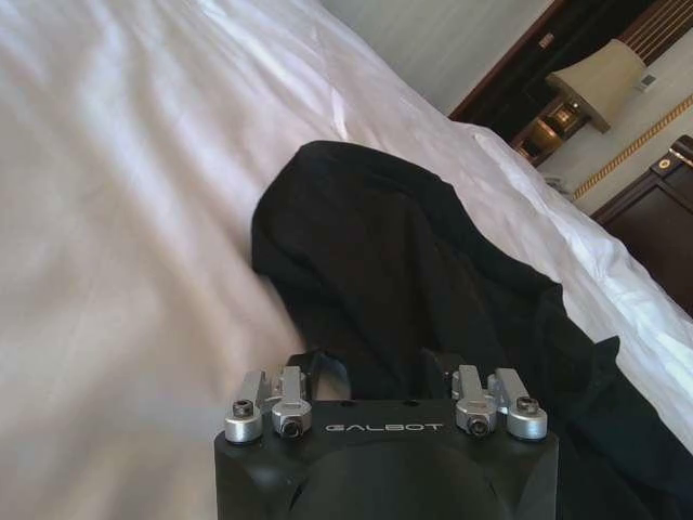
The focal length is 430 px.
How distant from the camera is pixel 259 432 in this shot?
4.75 inches

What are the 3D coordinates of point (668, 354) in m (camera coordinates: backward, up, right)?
(-0.833, -0.177, 0.627)

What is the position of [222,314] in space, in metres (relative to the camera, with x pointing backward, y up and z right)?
(-0.181, -0.021, -0.053)

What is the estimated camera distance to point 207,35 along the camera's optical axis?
0.414 meters

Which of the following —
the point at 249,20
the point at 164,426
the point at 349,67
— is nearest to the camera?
the point at 164,426

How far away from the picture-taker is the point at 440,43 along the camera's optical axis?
3.199 metres

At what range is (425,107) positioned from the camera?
40.37 inches

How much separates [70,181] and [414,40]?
11.308 feet

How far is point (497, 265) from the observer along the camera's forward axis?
16.15 inches

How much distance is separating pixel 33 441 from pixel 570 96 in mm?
2633

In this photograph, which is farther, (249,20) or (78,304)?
(249,20)

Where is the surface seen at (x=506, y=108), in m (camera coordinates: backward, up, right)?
(-3.492, 1.276, 1.290)

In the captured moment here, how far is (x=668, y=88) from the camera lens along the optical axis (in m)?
2.161

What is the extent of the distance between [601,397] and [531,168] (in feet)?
4.871

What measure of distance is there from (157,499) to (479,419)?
0.303 ft

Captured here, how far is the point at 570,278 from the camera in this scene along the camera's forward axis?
74.8cm

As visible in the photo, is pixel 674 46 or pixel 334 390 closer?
pixel 334 390

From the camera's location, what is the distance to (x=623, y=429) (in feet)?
1.048

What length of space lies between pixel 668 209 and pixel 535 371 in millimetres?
2077

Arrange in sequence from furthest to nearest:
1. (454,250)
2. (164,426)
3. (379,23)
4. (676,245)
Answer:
1. (379,23)
2. (676,245)
3. (454,250)
4. (164,426)

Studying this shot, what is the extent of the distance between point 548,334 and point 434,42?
3.344 metres

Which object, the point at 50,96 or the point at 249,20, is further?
the point at 249,20

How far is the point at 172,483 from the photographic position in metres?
0.123
